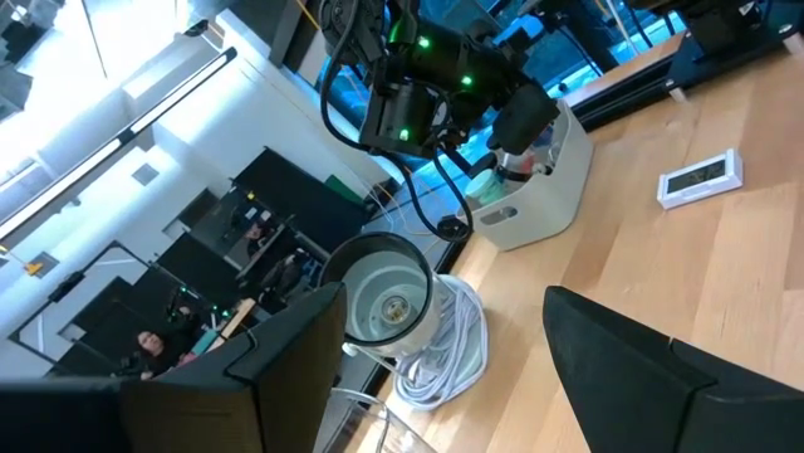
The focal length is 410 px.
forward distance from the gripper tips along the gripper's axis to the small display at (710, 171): 25 cm.
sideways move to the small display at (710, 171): 26 cm to the right.
